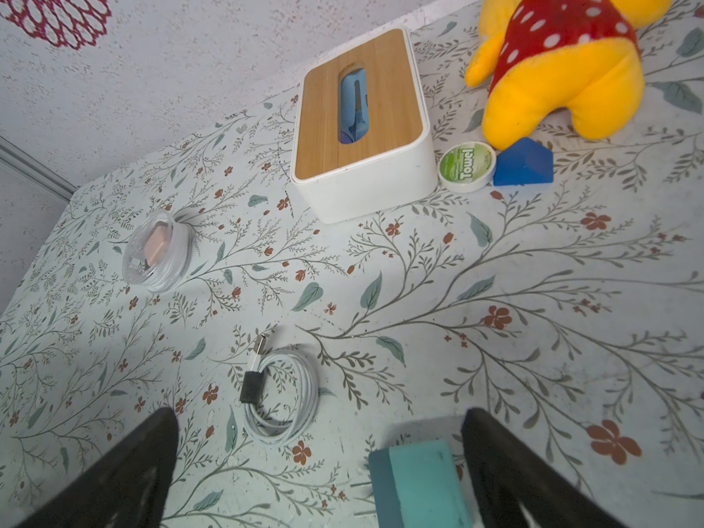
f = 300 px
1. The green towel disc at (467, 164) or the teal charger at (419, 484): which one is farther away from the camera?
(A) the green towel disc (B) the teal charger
(A)
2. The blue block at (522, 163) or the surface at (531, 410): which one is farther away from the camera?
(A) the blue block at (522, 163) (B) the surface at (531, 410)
(A)
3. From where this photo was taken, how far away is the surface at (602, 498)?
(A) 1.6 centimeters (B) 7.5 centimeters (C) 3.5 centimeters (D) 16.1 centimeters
(D)
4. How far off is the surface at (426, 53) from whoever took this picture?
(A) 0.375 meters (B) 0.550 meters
(A)
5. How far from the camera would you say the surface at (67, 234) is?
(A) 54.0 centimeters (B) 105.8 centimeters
(A)
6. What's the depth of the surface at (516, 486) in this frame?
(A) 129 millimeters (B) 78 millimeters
(B)
